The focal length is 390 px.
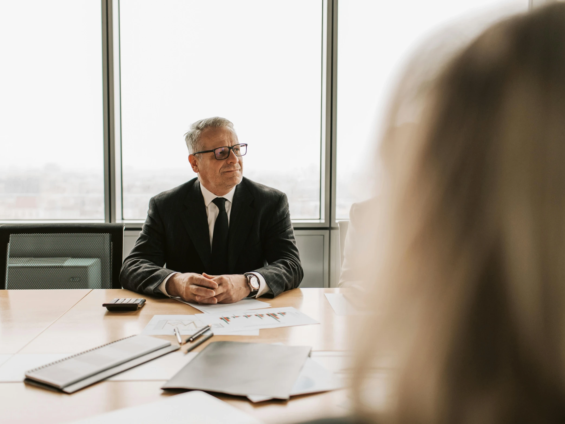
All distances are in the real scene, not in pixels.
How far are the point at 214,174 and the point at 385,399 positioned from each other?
177cm

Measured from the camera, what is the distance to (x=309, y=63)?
3.07 m

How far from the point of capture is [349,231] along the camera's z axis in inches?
47.3

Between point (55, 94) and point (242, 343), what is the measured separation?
2.86m

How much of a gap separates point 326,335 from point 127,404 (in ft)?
1.91

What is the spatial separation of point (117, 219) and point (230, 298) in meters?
1.93

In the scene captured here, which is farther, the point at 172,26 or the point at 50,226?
the point at 172,26

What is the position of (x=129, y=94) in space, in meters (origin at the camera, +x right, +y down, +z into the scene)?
(-1.19, -0.91, 3.03)

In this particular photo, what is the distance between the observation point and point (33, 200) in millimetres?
3048

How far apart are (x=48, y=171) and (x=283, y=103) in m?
1.92

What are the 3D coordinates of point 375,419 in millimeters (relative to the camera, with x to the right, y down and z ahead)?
(95, 211, 402)

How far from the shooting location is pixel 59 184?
3058 millimetres

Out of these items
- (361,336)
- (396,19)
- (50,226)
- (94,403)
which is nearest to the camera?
(361,336)

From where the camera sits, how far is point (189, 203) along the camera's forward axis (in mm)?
2018

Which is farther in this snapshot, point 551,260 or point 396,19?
point 396,19

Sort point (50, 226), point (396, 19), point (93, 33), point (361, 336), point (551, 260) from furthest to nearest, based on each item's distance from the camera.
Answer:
point (93, 33) > point (396, 19) > point (50, 226) > point (361, 336) > point (551, 260)

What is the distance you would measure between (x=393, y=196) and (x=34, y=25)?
141 inches

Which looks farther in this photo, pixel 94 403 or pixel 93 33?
pixel 93 33

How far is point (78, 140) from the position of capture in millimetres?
3014

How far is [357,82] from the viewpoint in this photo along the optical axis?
2.58 metres

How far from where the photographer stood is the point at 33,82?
9.83ft

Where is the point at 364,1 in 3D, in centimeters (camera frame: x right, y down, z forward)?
(53, -137, 256)

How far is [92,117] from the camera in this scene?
3.00 metres
